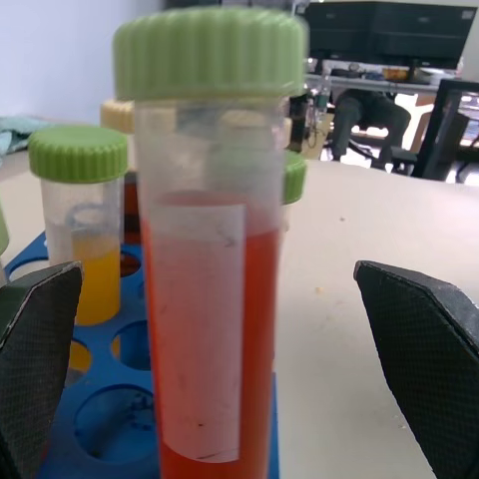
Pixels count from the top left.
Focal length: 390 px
Q1. To get the green cap at <75, 154> sharp after focusing on the white label at <195, 388>, would the focus have to move closer in?
A1. no

Q2. If the green cap at <75, 154> should be pushed toward the white label at <195, 388>, do the fingers go on its left or right side in the camera image?
A2. left

Q3. To guard the green cap at <75, 154> against a sideways collision with the white label at <195, 388>, on which side of the green cap at <75, 154> should a bumper go, right or left?
A3. right

Q4. Suppose someone insists the green cap at <75, 154> is not closer to the camera than the white label at <195, 388>. Are they right or wrong?
A4. right

